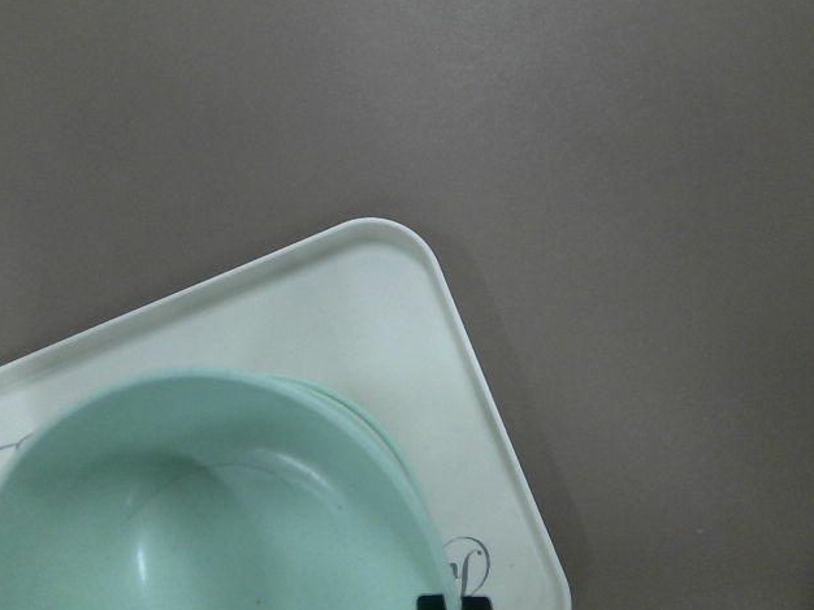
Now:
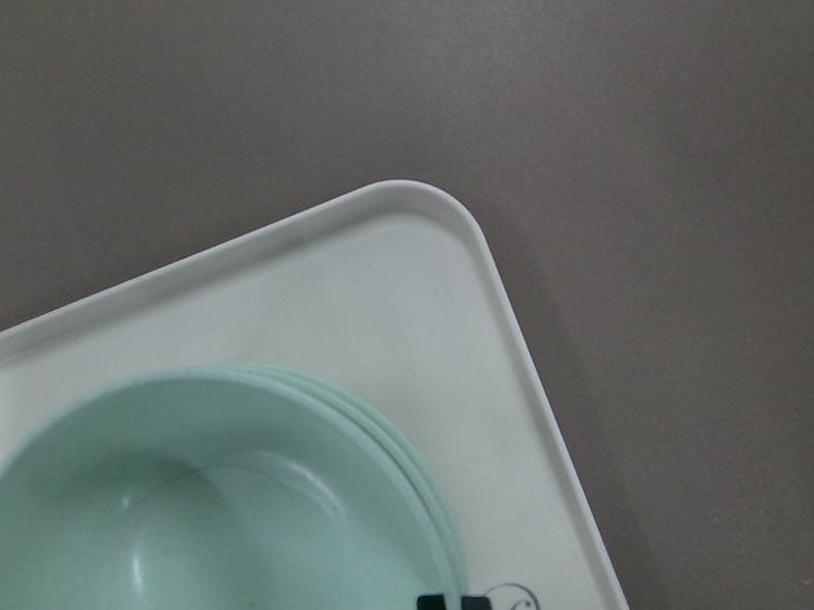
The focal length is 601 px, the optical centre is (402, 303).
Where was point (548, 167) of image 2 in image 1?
[490, 203]
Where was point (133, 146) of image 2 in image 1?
[156, 191]
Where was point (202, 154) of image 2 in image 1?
[212, 196]
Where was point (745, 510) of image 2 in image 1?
[650, 475]
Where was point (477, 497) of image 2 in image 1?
[438, 469]
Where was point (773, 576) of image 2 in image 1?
[672, 527]
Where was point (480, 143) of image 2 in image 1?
[436, 185]
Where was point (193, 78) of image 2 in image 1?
[203, 135]
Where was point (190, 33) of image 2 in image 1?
[200, 97]
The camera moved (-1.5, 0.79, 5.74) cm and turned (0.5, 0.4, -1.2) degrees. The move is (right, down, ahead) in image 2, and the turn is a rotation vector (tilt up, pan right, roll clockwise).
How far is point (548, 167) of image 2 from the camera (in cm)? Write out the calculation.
Match in image 1: (490, 203)
Lens distortion: small
Without the rotation = (490, 203) rotated by (-0.5, -0.4, 1.2) degrees = (488, 210)
Shift in x = 488 - 548 = -60 px
Pixels from centre = 488 - 402 = 86 px
Depth = (focal length * move right - pixels from centre * move ahead) / shift = (601 * (-1.5) - 86 * 5.74) / (-60) = (-901.5 - 493.64) / (-60) = -1395.14 / (-60) = 23.3 cm
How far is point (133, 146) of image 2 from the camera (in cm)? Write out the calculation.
Match in image 1: (156, 191)
Lens distortion: small
Without the rotation = (156, 191) rotated by (-0.5, -0.4, 1.2) degrees = (154, 191)
Shift in y = 191 - 146 = 45 px
Pixels from centre = 191 - 303 = -112 px
Depth = (focal length * move down - pixels from centre * move ahead) / shift = (601 * 0.79 - (-112) * 5.74) / 45 = (474.79 - (-642.88)) / 45 = 1117.67 / 45 = 24.8 cm
